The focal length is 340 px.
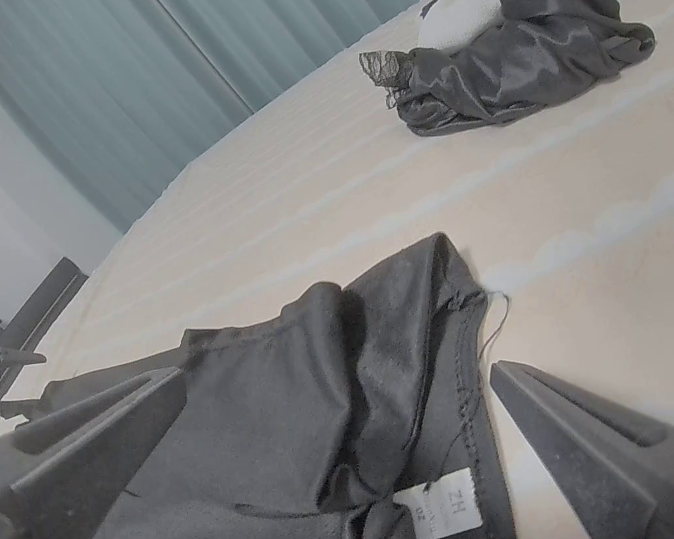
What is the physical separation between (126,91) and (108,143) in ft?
1.399

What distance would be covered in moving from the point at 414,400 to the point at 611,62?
0.737 feet

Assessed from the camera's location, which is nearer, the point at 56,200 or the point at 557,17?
the point at 557,17

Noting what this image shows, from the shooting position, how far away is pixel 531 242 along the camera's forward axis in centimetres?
14.4

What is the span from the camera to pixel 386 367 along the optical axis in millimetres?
146

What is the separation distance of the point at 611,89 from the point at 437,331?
0.188 m

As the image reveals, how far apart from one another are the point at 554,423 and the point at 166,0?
1.855m

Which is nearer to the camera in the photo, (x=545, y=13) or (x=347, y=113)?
(x=545, y=13)

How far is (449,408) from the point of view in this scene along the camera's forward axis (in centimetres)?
12.2

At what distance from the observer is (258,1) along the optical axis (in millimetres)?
1146

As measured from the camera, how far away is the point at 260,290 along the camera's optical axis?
0.882ft

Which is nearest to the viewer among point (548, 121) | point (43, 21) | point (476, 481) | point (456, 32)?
point (476, 481)

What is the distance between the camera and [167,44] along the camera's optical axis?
1300 millimetres

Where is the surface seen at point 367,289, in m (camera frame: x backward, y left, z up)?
(-0.175, -0.016, -0.010)

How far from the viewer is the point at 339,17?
1181mm

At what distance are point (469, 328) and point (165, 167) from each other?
7.015 feet

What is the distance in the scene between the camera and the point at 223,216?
1.567 ft

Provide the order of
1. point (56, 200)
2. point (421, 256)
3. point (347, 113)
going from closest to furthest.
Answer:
point (421, 256) → point (347, 113) → point (56, 200)

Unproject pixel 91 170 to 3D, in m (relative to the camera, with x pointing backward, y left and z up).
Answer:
(-1.939, 1.701, 0.616)

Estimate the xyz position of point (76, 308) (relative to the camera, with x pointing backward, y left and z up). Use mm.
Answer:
(-794, 704, -135)

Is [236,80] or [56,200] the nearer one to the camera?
[236,80]

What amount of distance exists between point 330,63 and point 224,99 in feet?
2.558

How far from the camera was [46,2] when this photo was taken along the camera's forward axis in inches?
43.79
